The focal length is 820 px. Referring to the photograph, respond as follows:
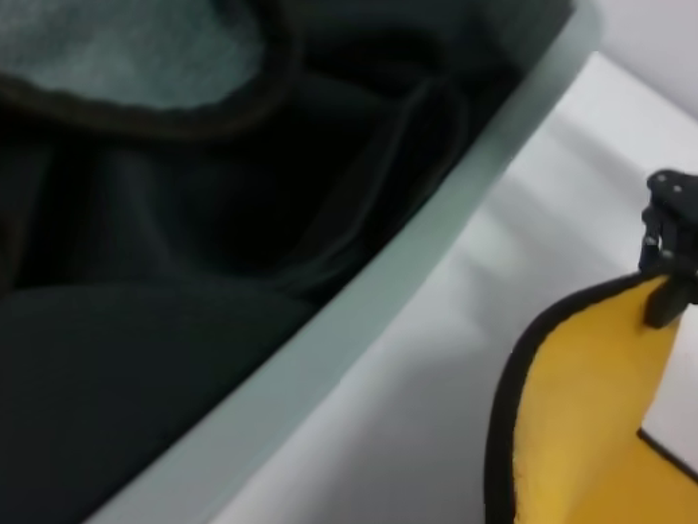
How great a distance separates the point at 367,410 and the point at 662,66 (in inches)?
24.98

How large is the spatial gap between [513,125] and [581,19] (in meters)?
0.048

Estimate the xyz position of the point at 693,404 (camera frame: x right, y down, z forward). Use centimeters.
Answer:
(20.0, 8.3, 48.8)

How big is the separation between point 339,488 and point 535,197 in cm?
31.6

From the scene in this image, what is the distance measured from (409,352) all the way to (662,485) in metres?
0.141

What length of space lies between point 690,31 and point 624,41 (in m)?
0.062

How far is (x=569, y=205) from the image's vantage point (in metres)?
0.597

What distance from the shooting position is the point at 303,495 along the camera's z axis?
0.318m

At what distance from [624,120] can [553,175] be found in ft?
0.613

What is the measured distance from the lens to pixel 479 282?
0.476 metres

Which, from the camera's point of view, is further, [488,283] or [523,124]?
[488,283]

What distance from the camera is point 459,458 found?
37.2cm

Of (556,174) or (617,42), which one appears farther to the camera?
(617,42)

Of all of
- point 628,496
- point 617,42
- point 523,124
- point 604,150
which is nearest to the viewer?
point 523,124

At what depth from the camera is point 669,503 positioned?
1.335 ft

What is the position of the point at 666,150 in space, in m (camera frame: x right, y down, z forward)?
(0.288, -0.102, 0.756)

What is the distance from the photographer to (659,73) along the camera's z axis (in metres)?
0.854

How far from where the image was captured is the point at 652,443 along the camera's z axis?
17.31 inches

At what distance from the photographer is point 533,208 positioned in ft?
1.862

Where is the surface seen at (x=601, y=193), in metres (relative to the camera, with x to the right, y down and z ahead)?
(0.193, -0.053, 0.632)

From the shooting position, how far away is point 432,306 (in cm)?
43.9

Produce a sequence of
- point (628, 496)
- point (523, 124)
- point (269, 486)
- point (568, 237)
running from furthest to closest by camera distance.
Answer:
point (568, 237) > point (628, 496) > point (269, 486) > point (523, 124)
